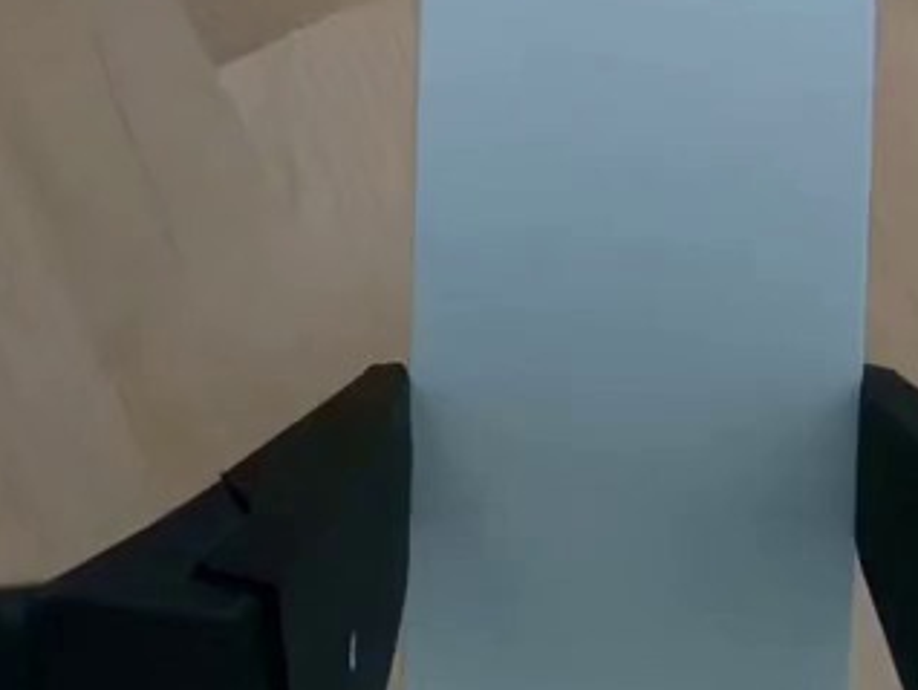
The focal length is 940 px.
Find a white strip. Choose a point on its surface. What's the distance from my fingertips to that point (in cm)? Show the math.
Where the fingertips would meet: pixel (625, 411), depth ≈ 10.9 cm
White strip: pixel (645, 142), depth ≈ 10.3 cm
Forward = object depth − fingertip depth = 10.3 − 10.9 = -0.6 cm
Right of the fingertips ≈ 0.2 cm
Down from the fingertips ≈ -3.0 cm
Straight-line distance = √(forward² + right² + down²) = √((-0.6)² + 0.2² + (-3.0)²) = 3.1 cm
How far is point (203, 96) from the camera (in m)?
0.19
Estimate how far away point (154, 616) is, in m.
0.05
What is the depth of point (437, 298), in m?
0.10
